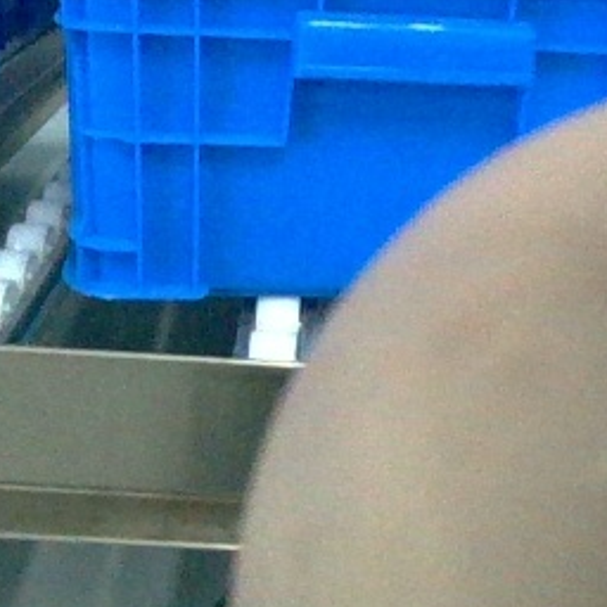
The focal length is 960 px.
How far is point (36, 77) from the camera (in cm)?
75.6
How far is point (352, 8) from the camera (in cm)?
40.8
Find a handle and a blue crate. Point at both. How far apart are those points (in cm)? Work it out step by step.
Handle: at (342, 46), depth ~ 39.8 cm
Blue crate: at (295, 65), depth ~ 40.3 cm
Offset in the image plane ~ 2.1 cm
Depth offset = 40.3 - 39.8 = 0.5 cm
Distance = sqrt(offset in the image plane**2 + depth offset**2) = sqrt(2.1**2 + 0.5**2) = 2.2 cm
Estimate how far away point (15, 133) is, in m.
0.707
